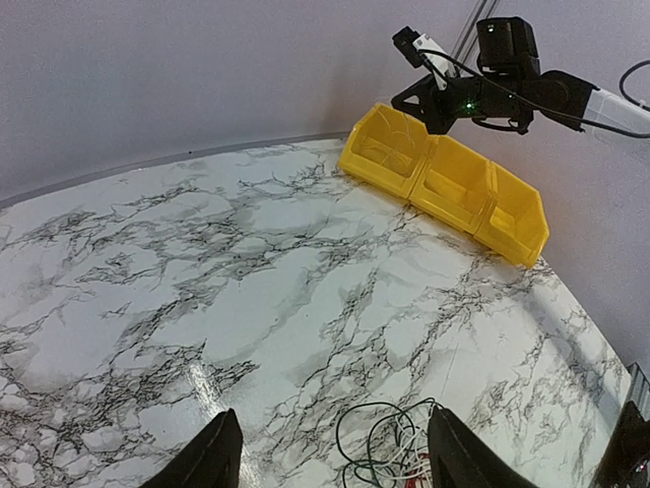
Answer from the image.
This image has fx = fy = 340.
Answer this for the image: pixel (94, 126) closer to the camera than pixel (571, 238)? Yes
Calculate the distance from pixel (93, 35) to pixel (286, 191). 0.336 meters
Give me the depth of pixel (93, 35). 0.274 meters
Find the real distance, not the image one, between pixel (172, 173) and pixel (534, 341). 0.577 meters
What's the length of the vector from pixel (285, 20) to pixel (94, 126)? 0.299 meters
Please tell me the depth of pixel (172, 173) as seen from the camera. 0.439 meters
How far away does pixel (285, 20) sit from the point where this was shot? 0.405 meters
